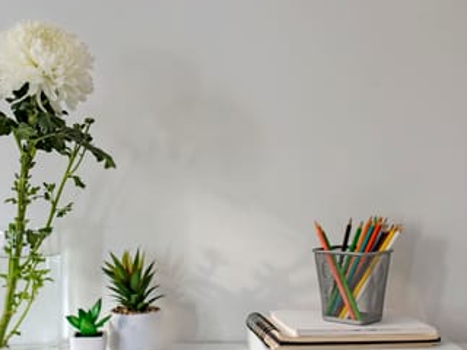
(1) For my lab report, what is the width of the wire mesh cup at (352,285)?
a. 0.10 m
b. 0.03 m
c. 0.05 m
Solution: a
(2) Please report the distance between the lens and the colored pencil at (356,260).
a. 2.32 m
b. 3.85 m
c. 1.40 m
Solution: c
